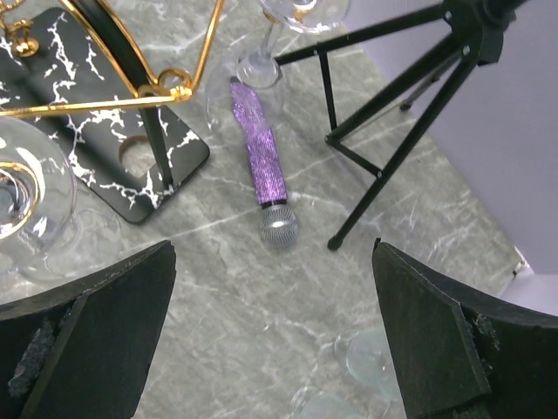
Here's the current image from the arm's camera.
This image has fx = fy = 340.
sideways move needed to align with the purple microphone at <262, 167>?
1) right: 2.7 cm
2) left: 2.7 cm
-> 2)
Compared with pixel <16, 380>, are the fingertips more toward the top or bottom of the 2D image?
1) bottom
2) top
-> 2)
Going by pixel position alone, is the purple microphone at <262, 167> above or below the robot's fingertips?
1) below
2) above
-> 2)
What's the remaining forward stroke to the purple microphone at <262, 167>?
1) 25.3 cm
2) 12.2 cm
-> 1)
